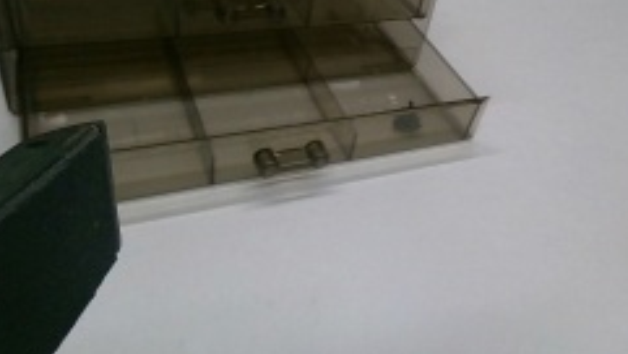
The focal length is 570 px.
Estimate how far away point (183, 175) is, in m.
0.25
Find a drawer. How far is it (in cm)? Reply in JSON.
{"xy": [228, 108], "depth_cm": 30.8}
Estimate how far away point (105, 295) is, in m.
0.21
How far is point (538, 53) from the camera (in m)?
0.42
